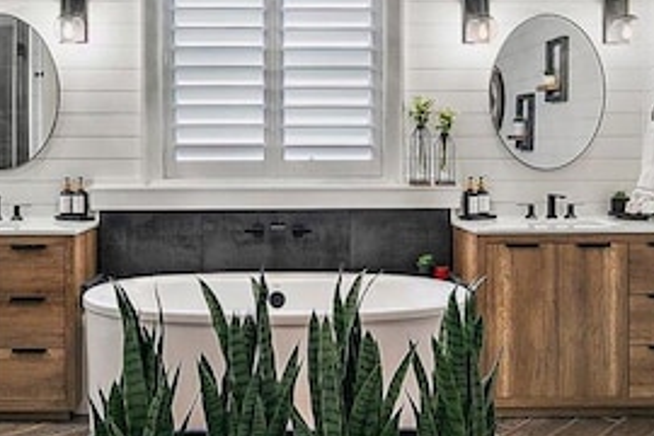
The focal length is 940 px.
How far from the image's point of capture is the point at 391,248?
4.66 m

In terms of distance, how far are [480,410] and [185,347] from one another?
1.50m

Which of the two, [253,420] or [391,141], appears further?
[391,141]

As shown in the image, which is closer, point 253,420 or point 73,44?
point 253,420

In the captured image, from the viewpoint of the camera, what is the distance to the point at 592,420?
4.32 meters

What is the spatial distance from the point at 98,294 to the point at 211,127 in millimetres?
1225

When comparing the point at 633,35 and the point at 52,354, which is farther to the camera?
the point at 633,35

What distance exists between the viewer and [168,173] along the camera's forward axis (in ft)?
15.4

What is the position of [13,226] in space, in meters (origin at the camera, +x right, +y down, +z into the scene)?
(-1.40, 0.04, 4.14)

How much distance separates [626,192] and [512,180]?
0.58 m

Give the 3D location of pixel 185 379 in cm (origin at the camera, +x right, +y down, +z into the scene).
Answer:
(-52, 59, 347)

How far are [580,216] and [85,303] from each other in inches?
98.7

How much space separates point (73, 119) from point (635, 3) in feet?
9.63

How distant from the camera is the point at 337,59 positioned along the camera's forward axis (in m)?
4.70

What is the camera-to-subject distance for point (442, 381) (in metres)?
2.19

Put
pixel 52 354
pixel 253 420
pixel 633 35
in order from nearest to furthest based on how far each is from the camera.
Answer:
pixel 253 420 < pixel 52 354 < pixel 633 35

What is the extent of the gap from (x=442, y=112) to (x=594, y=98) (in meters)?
0.81

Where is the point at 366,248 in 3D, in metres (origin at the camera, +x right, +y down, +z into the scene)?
(0.19, 0.14, 4.66)

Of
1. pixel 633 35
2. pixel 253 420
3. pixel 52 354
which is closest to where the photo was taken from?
pixel 253 420

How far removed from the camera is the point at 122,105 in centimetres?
464

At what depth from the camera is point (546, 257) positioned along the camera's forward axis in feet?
13.9

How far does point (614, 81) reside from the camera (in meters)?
4.86

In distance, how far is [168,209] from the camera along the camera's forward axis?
14.9 feet
